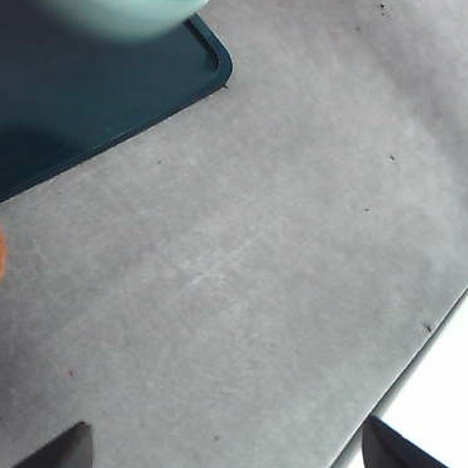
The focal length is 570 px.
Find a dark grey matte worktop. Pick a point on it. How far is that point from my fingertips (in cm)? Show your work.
Where the fingertips would meet: pixel (234, 436), depth ≈ 12.3 cm
Dark grey matte worktop: pixel (233, 283), depth ≈ 38.6 cm
Forward = object depth - fingertip depth = 38.6 - 12.3 = 26.3 cm
Right of the fingertips ≈ 0.2 cm
Down from the fingertips ≈ -3.9 cm
Total distance = sqrt(forward^2 + right^2 + down^2) = sqrt(26.3^2 + 0.2^2 + (-3.9)^2) = 26.6 cm
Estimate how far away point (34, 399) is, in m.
0.30
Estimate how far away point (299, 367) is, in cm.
38.5
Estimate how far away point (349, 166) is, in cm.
48.6
